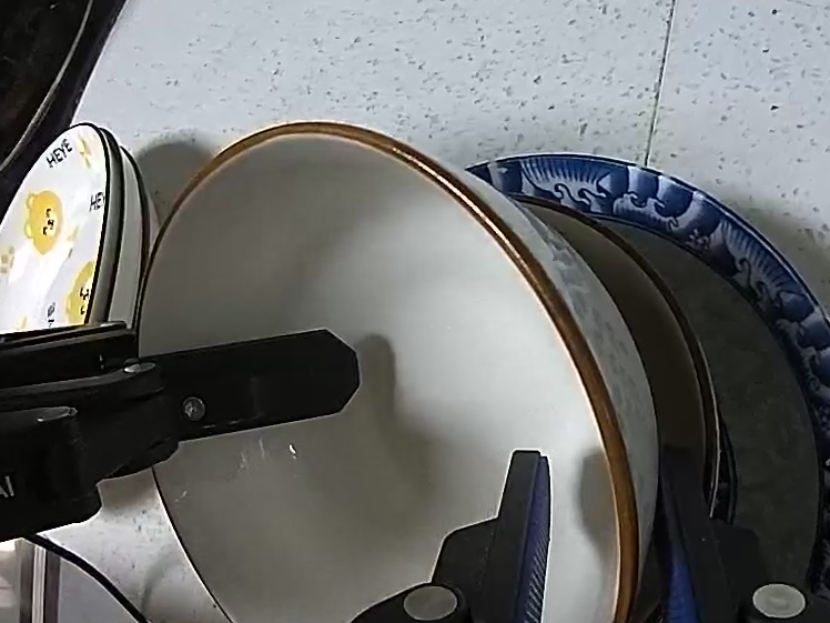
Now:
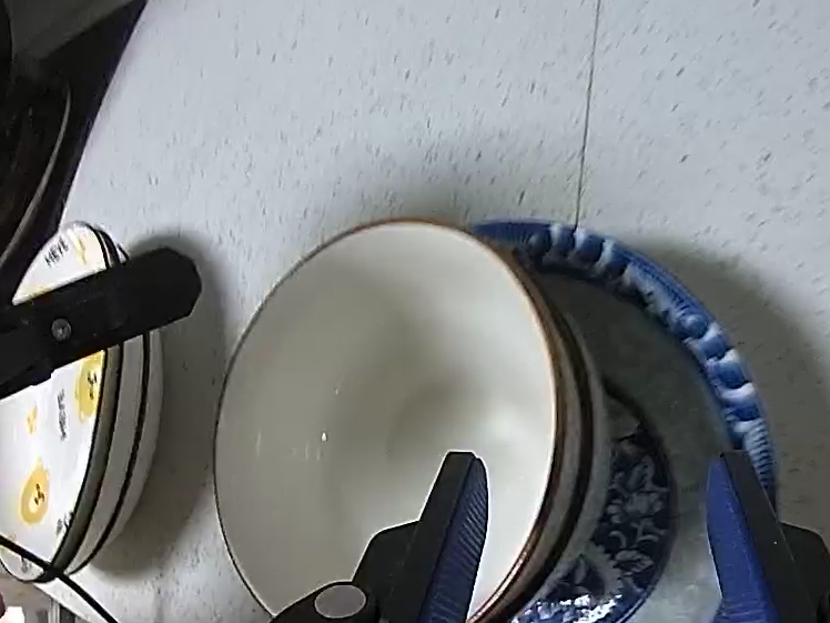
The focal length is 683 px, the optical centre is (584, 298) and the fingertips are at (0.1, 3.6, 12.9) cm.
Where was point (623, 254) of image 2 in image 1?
[714, 212]
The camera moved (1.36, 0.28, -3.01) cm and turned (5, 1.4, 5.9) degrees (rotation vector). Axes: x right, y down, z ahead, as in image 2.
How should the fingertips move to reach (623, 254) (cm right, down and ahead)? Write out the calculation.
In image 1: (714, 212)
Lens distortion: small
With the camera's turn undone = (714, 212) rotated by (-5, -1.4, -5.9) degrees = (689, 260)
Disparity in x = 689 - 623 = 66 px
Pixels from centre = 689 - 584 = 105 px
Depth = (focal length · move right - pixels from centre · move ahead) / disparity = (683 · 1.36 - 105 · (-3.01)) / 66 = (928.88 - (-316.05)) / 66 = 1244.93 / 66 = 18.9 cm
Right of the camera = (x - centre x) · depth / focal length = (623 - 584) · 18.9 / 683 = 1.1 cm
Down from the camera = (y - centre y) · depth / focal length = (254 - 298) · 18.9 / 683 = -1.2 cm
Offset = (right, down, depth) - fingertips = (1.1, -1.2, 18.9) - (0.1, 3.6, 12.9) = (1.0, -4.8, 6.0) cm
Between the fingers? no
